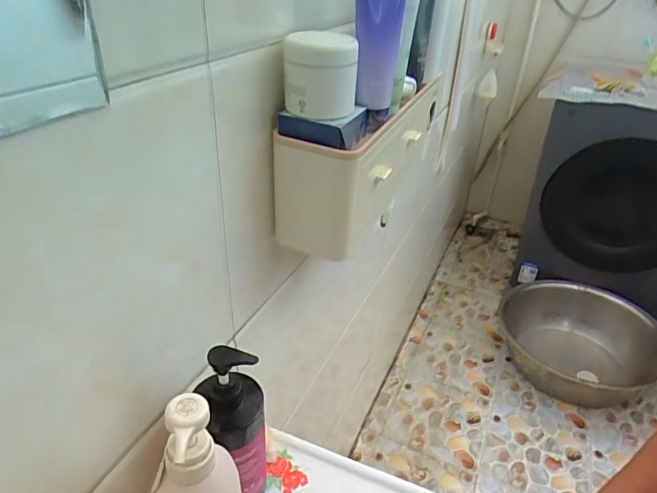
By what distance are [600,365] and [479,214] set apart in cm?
124.6

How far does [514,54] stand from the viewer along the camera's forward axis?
2325 millimetres

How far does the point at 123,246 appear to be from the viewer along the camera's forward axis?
13.53 inches

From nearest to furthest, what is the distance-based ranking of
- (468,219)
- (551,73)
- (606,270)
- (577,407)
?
(577,407)
(606,270)
(551,73)
(468,219)

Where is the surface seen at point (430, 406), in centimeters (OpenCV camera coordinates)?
(34.5, 54.2, 160.1)

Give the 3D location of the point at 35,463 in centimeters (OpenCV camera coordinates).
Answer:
(-19.4, 14.4, 31.4)

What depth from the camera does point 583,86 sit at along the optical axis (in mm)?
1750

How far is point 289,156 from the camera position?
484 millimetres

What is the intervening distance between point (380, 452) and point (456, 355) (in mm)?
561

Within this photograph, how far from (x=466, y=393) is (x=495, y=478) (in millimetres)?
316

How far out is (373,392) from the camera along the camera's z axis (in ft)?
5.302

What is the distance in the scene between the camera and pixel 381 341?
72.31 inches

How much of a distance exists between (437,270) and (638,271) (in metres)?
0.821

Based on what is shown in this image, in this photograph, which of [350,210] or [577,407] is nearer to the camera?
[350,210]

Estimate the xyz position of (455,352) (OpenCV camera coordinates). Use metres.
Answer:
(0.495, 0.414, 1.843)

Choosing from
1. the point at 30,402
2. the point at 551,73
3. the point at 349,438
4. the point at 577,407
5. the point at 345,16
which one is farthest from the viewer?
the point at 551,73

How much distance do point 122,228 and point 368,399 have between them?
54.72 inches

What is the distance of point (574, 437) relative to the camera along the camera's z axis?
151.8 cm

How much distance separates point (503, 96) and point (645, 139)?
807mm

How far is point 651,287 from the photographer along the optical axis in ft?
6.085

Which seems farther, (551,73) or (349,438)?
(551,73)

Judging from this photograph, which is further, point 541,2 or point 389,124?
point 541,2

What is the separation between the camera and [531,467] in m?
1.414
